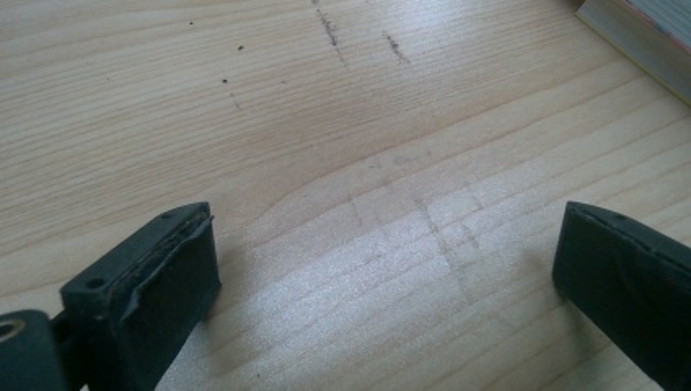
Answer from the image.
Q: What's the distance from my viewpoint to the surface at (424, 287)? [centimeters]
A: about 9.7cm
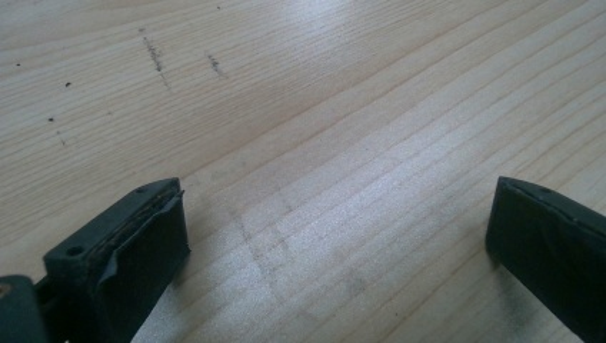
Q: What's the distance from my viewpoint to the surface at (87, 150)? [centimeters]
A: about 11.3cm
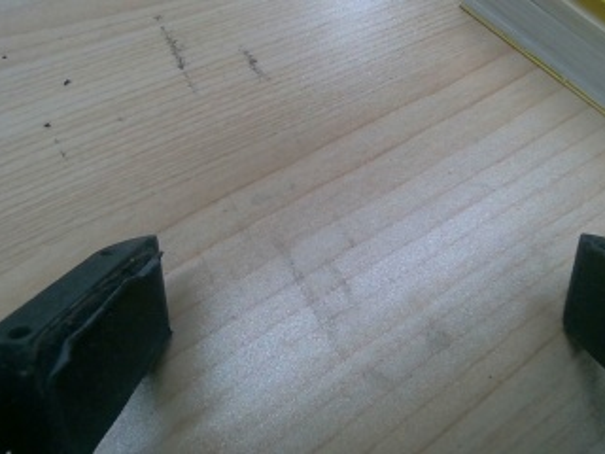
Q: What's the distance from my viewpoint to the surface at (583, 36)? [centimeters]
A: about 11.3cm
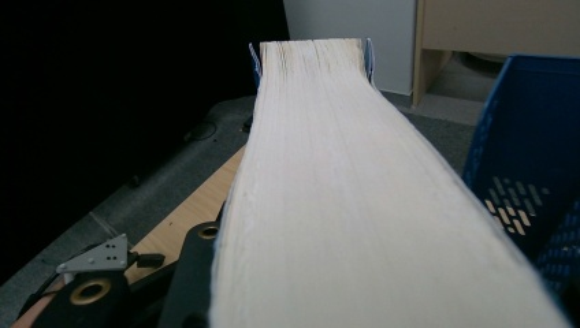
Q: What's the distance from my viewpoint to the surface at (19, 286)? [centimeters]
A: about 124.1cm
